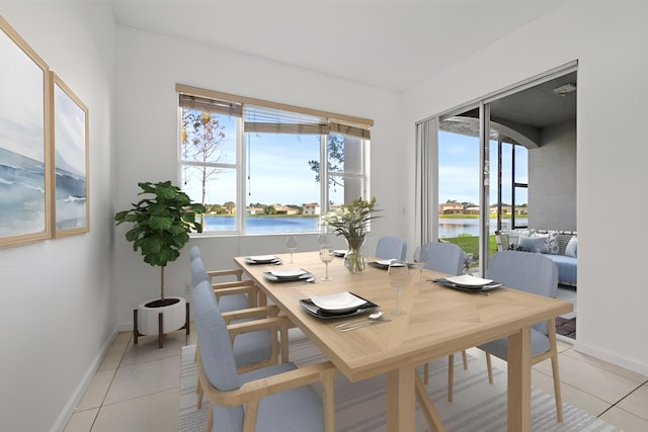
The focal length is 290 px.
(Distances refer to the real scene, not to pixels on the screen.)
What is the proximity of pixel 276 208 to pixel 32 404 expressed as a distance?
9.36 feet

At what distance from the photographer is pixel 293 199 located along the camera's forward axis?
160 inches

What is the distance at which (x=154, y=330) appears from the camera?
2.60 metres

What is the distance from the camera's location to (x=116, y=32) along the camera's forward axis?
299cm

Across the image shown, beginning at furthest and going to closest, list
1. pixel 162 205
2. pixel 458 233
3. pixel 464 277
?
pixel 458 233 > pixel 162 205 > pixel 464 277

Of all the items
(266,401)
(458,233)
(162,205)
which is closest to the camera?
(266,401)

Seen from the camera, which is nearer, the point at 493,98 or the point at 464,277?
the point at 464,277

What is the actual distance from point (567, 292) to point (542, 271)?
1490 mm

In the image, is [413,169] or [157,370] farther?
[413,169]

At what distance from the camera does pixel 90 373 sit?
6.86 feet

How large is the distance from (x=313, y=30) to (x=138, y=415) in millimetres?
3605

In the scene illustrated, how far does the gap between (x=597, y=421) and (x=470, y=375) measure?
2.24ft

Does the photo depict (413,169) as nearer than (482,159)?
No

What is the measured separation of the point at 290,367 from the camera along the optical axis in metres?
1.32

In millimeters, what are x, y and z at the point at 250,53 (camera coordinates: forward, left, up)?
(3562, 901, 2002)

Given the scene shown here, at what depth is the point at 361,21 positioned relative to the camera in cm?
297

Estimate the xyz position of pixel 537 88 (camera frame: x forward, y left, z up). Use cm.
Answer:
(301, -221, 132)

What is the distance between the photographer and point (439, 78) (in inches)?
158

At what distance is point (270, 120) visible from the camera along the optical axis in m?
3.82

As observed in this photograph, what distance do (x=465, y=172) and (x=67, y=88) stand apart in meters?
4.02

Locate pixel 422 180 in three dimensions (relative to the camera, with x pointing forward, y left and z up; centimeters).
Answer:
(442, -150, 54)

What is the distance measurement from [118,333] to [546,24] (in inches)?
205

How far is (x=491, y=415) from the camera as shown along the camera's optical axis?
171 centimetres
